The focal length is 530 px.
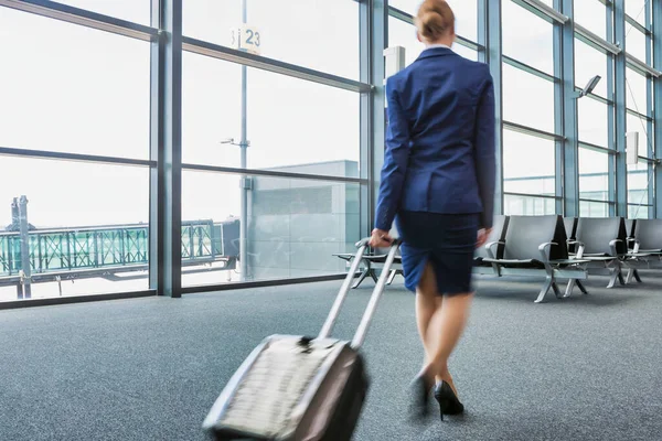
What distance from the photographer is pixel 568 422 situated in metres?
1.81

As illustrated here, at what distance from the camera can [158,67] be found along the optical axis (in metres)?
5.53

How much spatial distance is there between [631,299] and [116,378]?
465 centimetres

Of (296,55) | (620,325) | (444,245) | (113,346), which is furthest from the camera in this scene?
(296,55)

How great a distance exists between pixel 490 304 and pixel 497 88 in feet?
17.9

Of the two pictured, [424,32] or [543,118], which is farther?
[543,118]

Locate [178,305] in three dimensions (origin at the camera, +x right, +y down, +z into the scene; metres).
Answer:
(-1.35, 0.76, 4.71)

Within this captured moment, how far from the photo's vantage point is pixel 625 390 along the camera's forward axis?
2166mm

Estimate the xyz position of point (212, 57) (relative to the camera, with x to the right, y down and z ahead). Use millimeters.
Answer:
(-1379, -1892, 6191)

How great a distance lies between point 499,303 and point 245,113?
3.75 m

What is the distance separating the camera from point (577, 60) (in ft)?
37.8

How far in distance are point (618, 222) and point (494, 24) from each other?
4419 mm

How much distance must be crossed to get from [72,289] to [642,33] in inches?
581

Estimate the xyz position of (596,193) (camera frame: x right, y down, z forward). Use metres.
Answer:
(5.94, -0.60, 11.91)

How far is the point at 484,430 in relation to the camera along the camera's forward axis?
174cm

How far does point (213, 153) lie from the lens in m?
6.09

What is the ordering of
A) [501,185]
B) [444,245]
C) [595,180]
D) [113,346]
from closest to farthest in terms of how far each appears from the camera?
1. [444,245]
2. [113,346]
3. [501,185]
4. [595,180]

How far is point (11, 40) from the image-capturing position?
4.84 meters

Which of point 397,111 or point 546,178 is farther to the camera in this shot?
point 546,178

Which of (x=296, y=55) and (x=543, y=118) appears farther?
(x=543, y=118)

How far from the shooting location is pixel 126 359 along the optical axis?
2.69 metres

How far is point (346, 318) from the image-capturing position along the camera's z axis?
13.1 feet

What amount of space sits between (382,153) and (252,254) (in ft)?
8.11
